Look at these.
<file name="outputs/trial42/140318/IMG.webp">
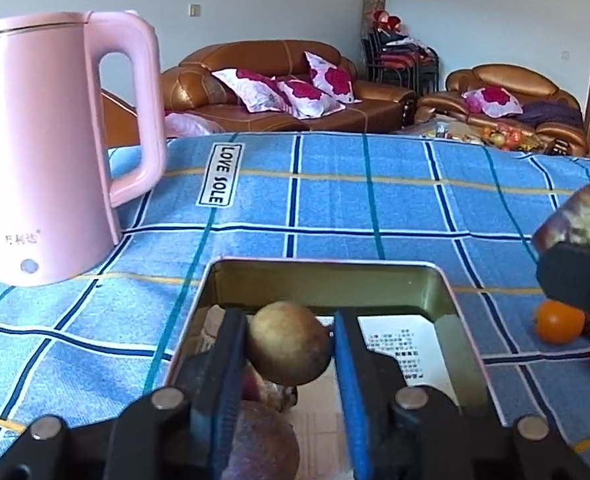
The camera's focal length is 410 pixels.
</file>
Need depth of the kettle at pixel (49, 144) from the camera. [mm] 260 mm
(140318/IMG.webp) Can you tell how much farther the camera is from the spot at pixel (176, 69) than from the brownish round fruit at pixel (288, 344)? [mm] 2232 mm
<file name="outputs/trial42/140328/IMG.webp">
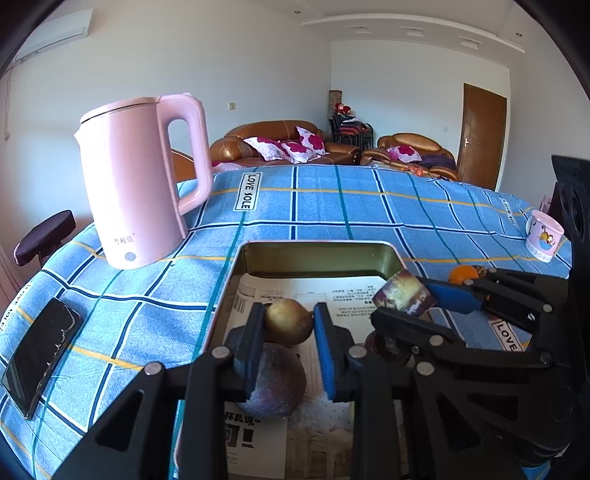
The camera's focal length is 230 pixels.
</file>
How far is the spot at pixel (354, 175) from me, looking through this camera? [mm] 390 mm
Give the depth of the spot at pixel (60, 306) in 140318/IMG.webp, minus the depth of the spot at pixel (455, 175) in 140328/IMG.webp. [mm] -2180 mm
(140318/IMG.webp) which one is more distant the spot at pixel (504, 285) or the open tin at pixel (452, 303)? the spot at pixel (504, 285)
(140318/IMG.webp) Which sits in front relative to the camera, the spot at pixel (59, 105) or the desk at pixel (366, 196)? the spot at pixel (59, 105)
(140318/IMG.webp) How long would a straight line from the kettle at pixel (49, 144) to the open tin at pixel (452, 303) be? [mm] 300 mm
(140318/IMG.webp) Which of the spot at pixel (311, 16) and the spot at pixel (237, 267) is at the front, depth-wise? the spot at pixel (237, 267)
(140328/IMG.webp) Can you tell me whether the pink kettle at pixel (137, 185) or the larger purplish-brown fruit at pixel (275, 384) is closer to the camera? the larger purplish-brown fruit
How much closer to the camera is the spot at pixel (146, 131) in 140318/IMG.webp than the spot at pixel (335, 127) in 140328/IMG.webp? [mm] 3202 mm
